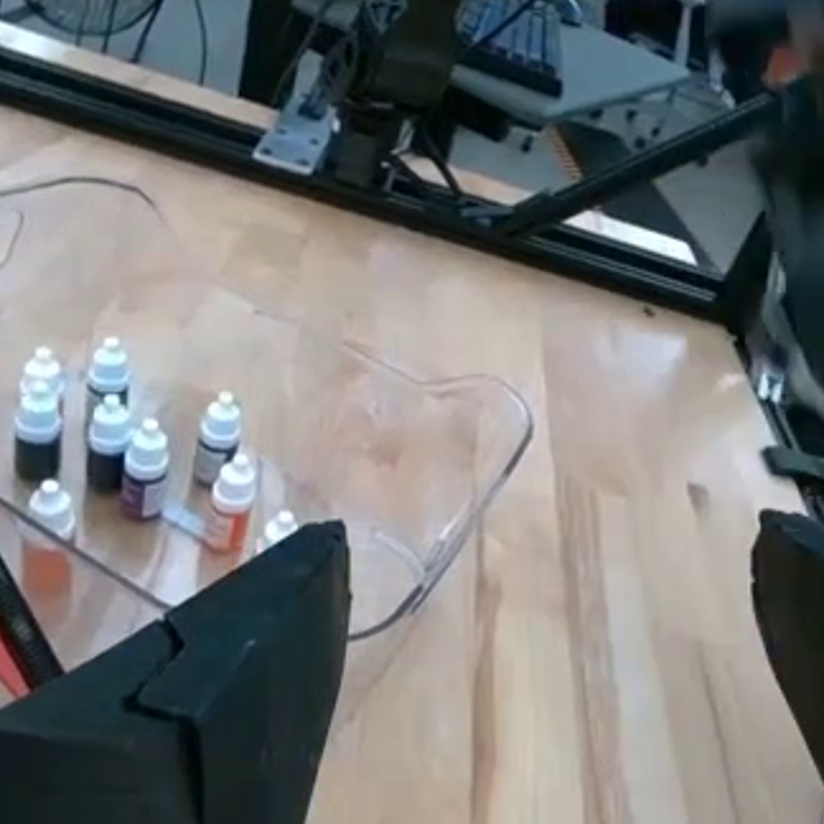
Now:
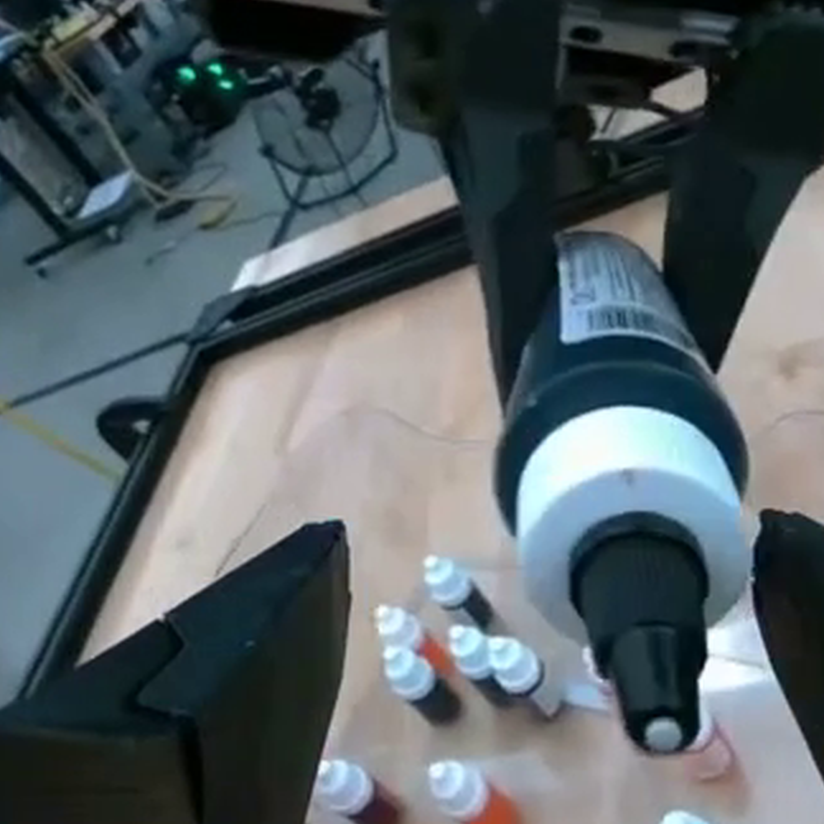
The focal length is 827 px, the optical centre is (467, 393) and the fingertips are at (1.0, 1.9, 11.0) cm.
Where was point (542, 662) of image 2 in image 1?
[170, 467]
